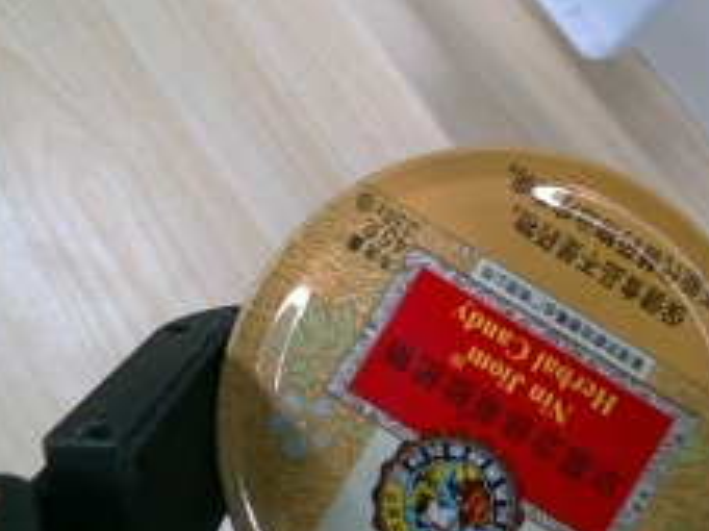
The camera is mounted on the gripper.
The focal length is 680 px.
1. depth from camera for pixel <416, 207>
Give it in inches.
3.2 in
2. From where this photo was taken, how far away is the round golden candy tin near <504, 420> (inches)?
3.0 in
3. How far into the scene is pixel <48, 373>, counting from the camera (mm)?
200 mm
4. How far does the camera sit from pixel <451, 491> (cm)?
7.7 cm
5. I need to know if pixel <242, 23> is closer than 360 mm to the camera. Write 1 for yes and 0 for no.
1
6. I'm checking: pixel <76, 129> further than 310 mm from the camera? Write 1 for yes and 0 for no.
0
